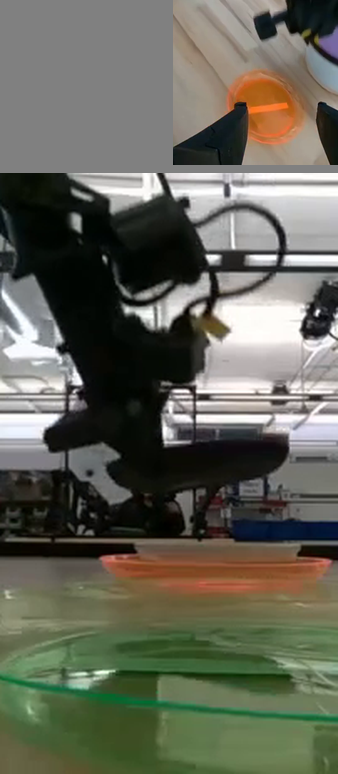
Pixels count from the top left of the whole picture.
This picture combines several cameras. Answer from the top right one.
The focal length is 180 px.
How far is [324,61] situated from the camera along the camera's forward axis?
50.0 centimetres

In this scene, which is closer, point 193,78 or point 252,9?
point 193,78

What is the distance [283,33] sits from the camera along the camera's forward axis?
20.36 inches

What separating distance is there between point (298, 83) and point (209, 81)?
203mm

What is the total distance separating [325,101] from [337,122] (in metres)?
0.372

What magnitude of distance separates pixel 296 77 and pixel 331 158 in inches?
14.21

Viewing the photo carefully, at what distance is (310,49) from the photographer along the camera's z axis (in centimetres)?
50.6

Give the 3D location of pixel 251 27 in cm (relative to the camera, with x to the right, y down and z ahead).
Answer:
(-1.0, -14.7, 49.2)

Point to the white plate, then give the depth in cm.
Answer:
(335, 78), 47.7 cm

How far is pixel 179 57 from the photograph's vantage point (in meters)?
0.381

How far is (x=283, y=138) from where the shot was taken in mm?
346

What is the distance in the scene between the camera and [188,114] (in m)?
0.322

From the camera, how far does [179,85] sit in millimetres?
347

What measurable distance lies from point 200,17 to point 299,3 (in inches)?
10.87

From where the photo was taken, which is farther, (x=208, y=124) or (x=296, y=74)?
(x=296, y=74)

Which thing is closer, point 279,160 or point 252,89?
point 279,160

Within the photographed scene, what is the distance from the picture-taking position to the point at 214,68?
38.9cm

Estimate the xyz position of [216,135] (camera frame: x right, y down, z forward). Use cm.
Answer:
(-1.4, 1.9, 6.8)
